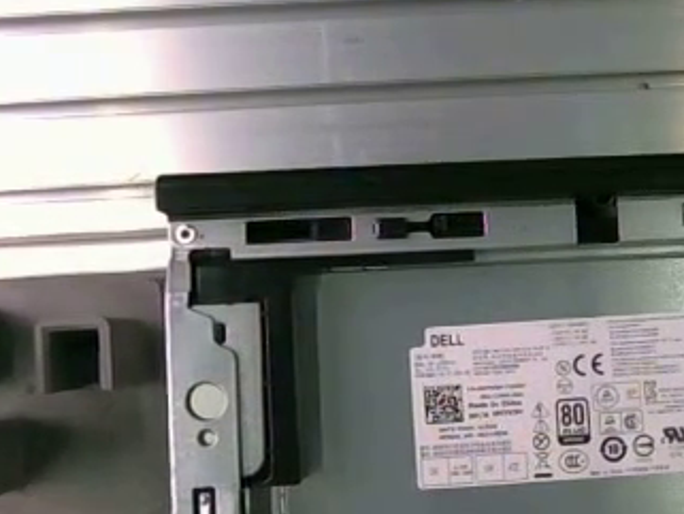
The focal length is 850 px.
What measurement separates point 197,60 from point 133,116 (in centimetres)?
3.9

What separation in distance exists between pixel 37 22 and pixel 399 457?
28.9 cm

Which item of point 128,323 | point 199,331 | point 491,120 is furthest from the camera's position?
point 491,120

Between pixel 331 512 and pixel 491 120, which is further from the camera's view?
pixel 491 120

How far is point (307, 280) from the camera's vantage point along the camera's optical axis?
22.2cm

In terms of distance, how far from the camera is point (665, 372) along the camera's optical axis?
8.48 inches

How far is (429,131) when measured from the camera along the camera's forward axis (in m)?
0.388

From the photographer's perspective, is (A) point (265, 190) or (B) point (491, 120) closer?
(A) point (265, 190)

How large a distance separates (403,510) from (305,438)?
3.2 centimetres

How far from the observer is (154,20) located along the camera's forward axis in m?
0.401

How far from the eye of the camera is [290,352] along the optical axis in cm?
21.3

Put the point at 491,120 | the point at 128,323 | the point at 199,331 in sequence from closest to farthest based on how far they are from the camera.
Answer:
the point at 199,331, the point at 128,323, the point at 491,120

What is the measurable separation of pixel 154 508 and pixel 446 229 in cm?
23.0

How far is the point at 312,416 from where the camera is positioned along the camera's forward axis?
22.1 centimetres

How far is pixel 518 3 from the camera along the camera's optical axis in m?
0.390

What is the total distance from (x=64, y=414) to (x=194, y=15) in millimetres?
189

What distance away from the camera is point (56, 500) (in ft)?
1.245

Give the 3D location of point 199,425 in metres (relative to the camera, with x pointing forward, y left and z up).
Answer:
(0.208, 0.035, -0.041)

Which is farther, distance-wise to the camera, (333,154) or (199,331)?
(333,154)

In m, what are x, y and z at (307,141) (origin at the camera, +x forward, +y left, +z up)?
(0.391, 0.015, 0.052)

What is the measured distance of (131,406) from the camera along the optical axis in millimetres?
382

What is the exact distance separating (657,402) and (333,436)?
86mm

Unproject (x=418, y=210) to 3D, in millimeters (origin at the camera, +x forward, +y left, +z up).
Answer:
(215, -20, 12)
